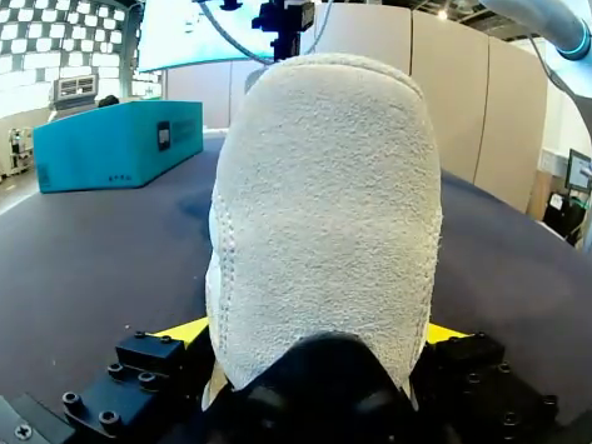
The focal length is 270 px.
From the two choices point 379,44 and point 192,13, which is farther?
point 379,44

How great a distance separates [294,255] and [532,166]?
10.580 ft

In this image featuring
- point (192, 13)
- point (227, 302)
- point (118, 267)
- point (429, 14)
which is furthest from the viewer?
point (429, 14)

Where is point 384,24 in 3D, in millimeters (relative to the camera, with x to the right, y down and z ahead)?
(709, -1650, 1656)

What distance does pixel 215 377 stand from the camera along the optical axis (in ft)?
0.265

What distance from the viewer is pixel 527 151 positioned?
6.236 ft

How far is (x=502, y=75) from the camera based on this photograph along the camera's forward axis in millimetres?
1644

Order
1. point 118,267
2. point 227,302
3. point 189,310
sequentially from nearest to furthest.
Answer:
point 227,302
point 189,310
point 118,267

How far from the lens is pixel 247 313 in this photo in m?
0.061

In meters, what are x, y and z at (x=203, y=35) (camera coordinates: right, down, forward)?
(-0.575, -1.112, 1.229)

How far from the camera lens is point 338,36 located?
1.770 meters

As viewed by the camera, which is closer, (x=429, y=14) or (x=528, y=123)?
(x=429, y=14)

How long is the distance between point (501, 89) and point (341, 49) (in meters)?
1.586

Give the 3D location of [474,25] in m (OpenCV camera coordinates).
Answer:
(3.589, -4.075, 3.337)

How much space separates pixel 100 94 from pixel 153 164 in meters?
5.813

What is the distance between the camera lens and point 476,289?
16.6 cm

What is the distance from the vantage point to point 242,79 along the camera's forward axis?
208.8 cm

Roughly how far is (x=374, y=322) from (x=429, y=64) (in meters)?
2.449

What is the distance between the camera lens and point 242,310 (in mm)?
62

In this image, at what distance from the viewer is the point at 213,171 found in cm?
47.0

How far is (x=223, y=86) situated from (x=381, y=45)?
1.428 meters

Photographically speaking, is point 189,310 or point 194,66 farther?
point 194,66

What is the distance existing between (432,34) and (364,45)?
0.639 m
